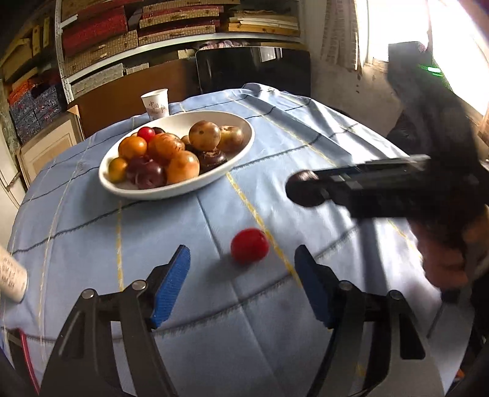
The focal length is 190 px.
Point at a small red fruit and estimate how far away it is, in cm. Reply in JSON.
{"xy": [250, 243], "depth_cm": 14.8}
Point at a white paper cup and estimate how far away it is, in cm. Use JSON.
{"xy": [155, 101], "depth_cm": 38.4}
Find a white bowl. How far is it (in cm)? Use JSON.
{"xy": [177, 124], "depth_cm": 35.7}
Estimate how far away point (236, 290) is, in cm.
14.6
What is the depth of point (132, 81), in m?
0.879
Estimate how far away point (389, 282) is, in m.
0.126
